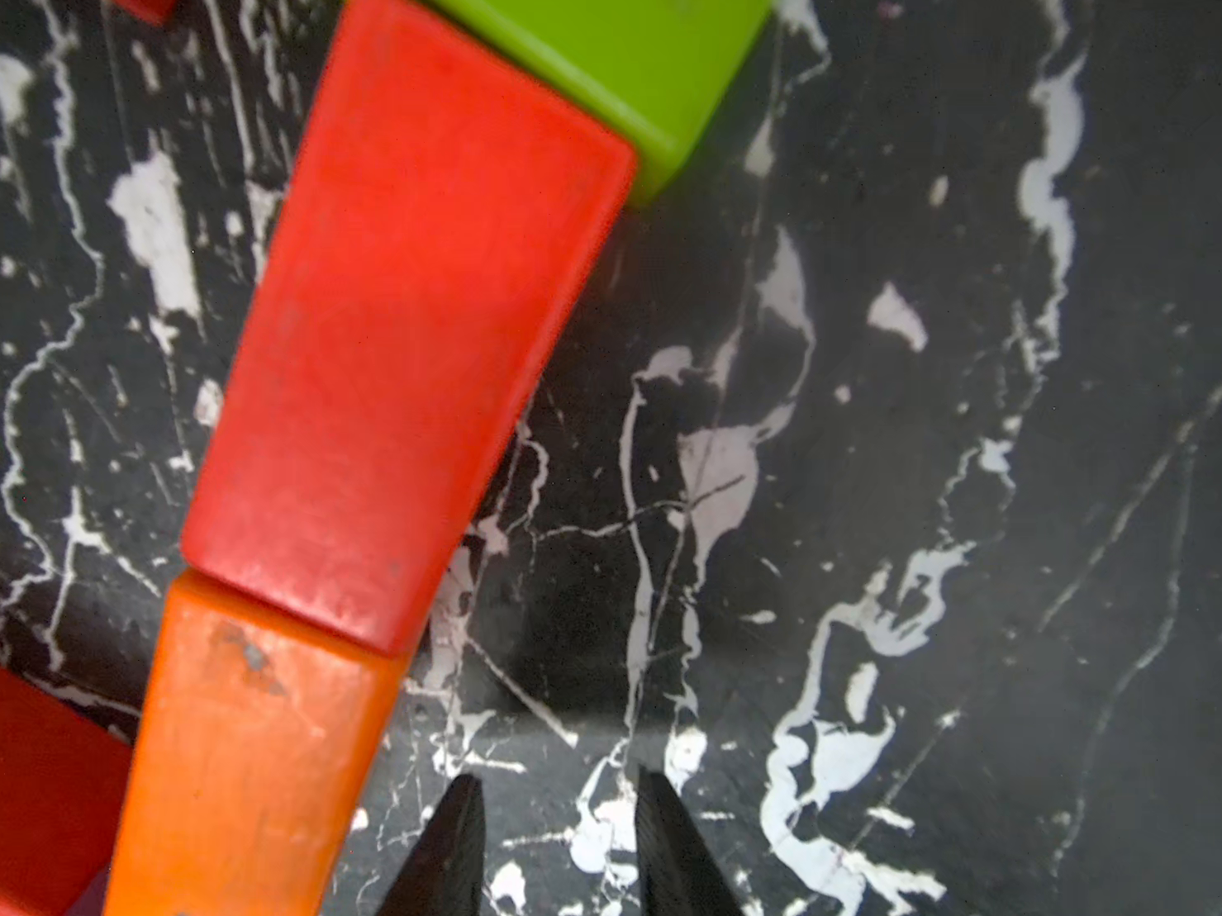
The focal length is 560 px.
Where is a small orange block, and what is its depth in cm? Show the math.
Location: (269, 704)
Edges: (135, 747), (350, 824)
Apparent size = √((350 − 135)² + (824 − 747)²) = 228 px
Real size ≈ 2.9 cm
Depth = focal length × real size / apparent size = 560 × 2.9 / 228 = 7.1 cm
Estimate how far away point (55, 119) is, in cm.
7.8
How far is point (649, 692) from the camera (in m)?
0.106
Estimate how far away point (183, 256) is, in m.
0.084
